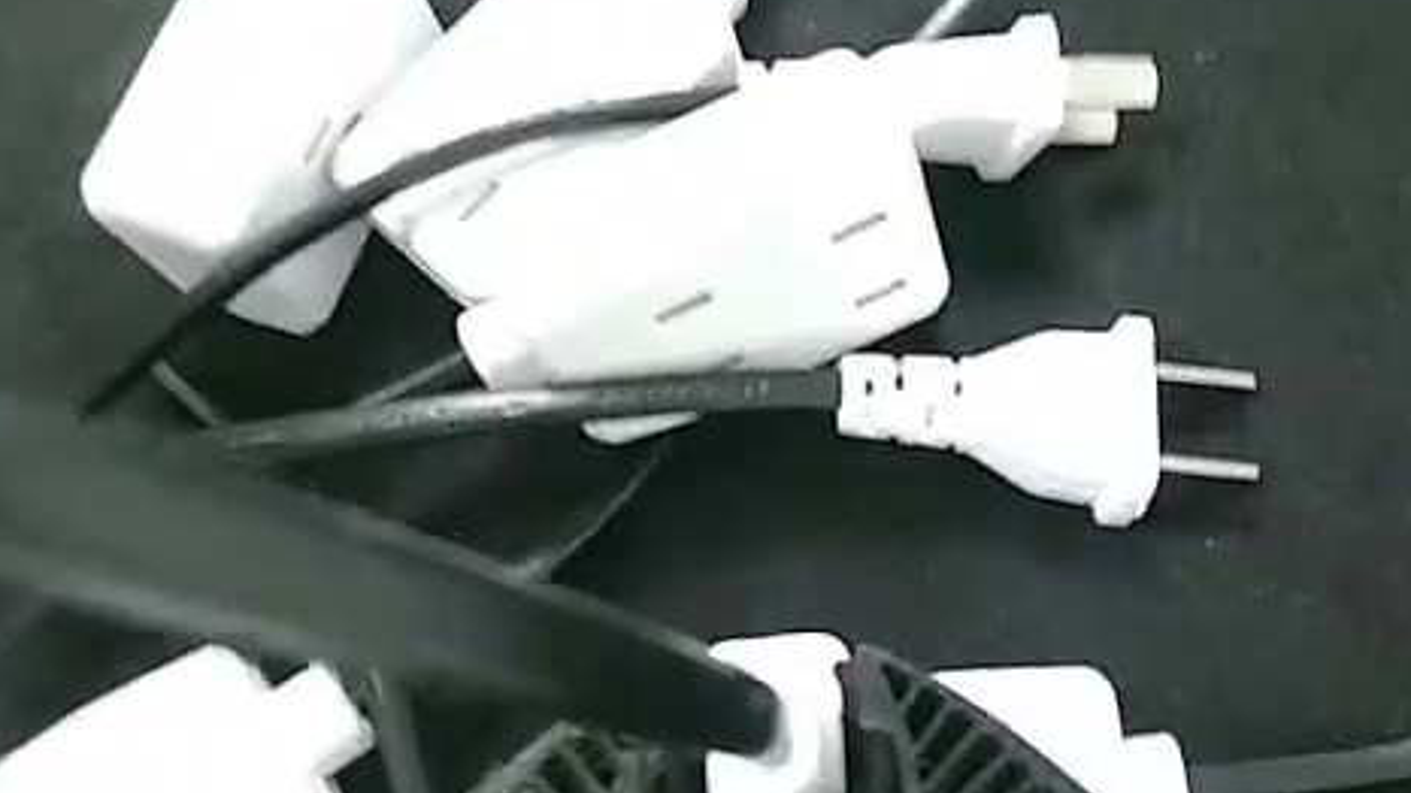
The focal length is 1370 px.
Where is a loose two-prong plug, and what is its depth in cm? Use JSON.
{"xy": [1055, 407], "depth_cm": 16.1}
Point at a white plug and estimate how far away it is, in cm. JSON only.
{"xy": [782, 785], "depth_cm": 12.0}
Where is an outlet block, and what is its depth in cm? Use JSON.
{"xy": [719, 237], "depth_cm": 15.1}
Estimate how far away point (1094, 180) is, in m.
0.18
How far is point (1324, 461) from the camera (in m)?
0.17
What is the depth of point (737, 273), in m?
0.15
